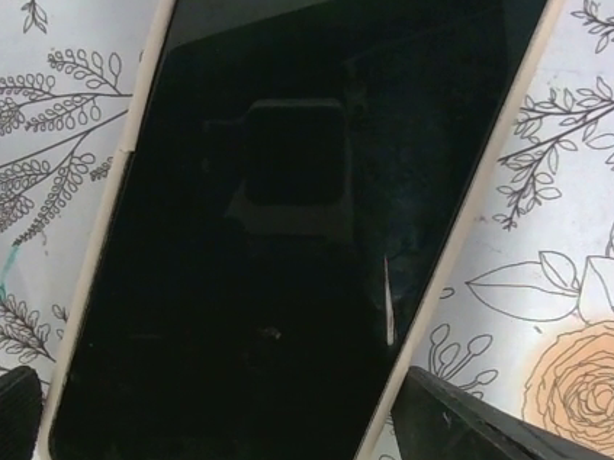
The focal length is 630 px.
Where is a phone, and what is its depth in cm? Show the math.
Location: (328, 77)
Endpoints: (122, 146), (435, 266)
Size in the image = sqrt((435 - 122)^2 + (266 - 146)^2) = 335 px
True size ≈ 7.1 cm
Depth = focal length * true size / size in the image = 630 * 7.1 / 335 = 13.4 cm
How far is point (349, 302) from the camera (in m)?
0.136
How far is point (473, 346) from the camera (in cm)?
14.9
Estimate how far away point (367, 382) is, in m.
0.140
